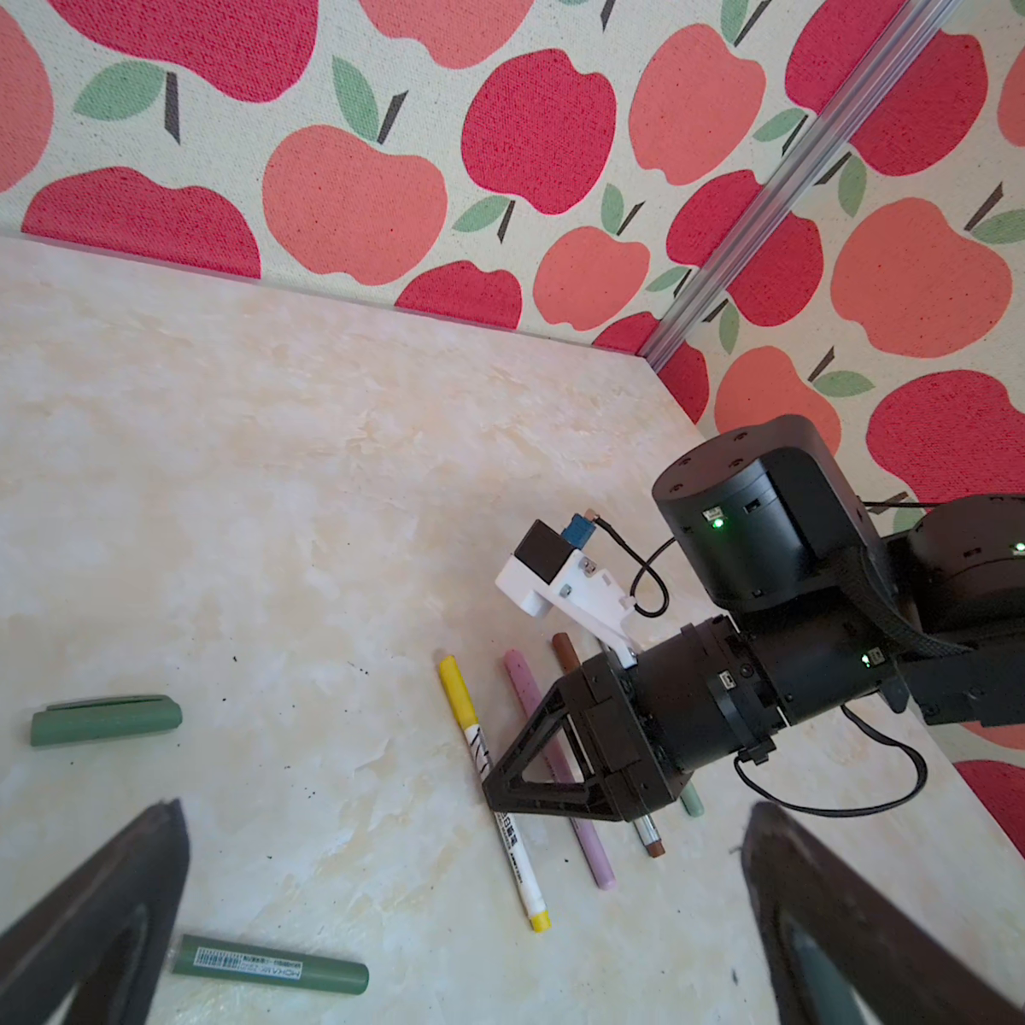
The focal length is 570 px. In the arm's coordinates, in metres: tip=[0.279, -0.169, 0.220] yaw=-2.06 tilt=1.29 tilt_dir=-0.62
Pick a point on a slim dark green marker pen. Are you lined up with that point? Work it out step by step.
Slim dark green marker pen: at (270, 965)
Spot straight below the gripper: (228, 1010)
Error right in the image ≈ 0.011 m
Error up in the image ≈ 0.013 m
Image right, in the arm's axes = (cos(yaw), sin(yaw)) = (cos(-2.06), sin(-2.06)) = (-0.470, -0.883)
Image up, in the arm's axes = (-sin(yaw), cos(yaw)) = (0.883, -0.470)
Move = error right × image right + error up × image up = 0.011 × (-0.470, -0.883) + 0.013 × (0.883, -0.470) = (0.006, -0.016) m
Target = tip + move = (0.279, -0.169) + (0.006, -0.016) = (0.285, -0.185) m
Length of the move = √(0.006² + (-0.016)²) = 0.017 m
Lined up (within 0.02 m)? 0.017 < 0.02, so yes
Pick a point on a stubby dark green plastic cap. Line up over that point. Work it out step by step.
Stubby dark green plastic cap: at (105, 720)
Spot straight below the gripper: (228, 1010)
Error right in the image ≈ -0.081 m
Error up in the image ≈ 0.089 m
Image right, in the arm's axes = (cos(yaw), sin(yaw)) = (cos(-2.06), sin(-2.06)) = (-0.470, -0.883)
Image up, in the arm's axes = (-sin(yaw), cos(yaw)) = (0.883, -0.470)
Move = error right × image right + error up × image up = -0.081 × (-0.470, -0.883) + 0.089 × (0.883, -0.470) = (0.117, 0.030) m
Target = tip + move = (0.279, -0.169) + (0.117, 0.030) = (0.396, -0.139) m
Length of the move = √(0.117² + 0.030²) = 0.121 m
Lined up to begin with (within 0.02 m)? 0.121 ≥ 0.02, so no
